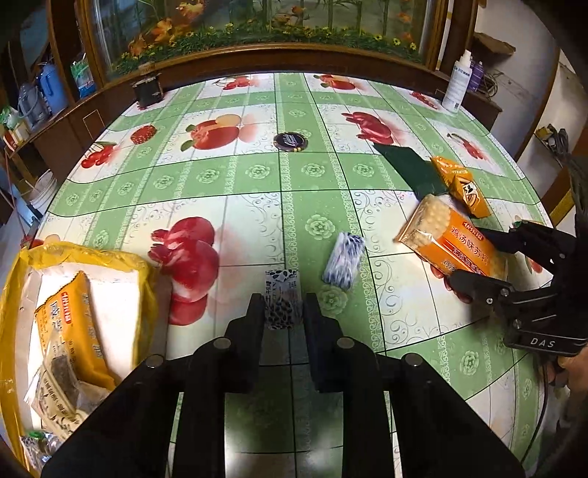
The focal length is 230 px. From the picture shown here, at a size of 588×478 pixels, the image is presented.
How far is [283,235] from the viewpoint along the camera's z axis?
0.167 meters

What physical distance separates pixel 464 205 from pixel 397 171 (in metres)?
0.090

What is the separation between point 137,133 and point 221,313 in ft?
0.991

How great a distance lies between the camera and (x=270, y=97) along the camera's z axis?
0.306 metres

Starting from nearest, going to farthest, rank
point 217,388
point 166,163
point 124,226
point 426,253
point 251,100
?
1. point 217,388
2. point 426,253
3. point 124,226
4. point 166,163
5. point 251,100

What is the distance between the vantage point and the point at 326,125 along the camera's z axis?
0.257 meters

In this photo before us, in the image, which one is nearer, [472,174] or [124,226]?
[124,226]

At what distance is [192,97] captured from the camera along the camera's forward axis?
1.078 feet

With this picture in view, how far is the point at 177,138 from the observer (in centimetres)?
24.6

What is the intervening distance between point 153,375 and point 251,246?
0.115 meters

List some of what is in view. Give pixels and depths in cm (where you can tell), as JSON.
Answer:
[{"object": "table", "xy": [257, 191], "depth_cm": 19.1}, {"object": "orange pack", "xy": [74, 324]}, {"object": "small spotted packet", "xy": [281, 299], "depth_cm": 12.1}]

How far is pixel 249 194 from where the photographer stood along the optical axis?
0.622 ft

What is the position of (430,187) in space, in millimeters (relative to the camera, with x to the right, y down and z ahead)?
(152, -55, 192)

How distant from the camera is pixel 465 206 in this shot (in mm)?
189

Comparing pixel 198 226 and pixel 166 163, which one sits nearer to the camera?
pixel 198 226

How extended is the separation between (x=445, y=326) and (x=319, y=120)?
0.883ft

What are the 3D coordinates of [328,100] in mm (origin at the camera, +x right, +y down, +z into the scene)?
(73, -223, 304)

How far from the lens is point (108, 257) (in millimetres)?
117
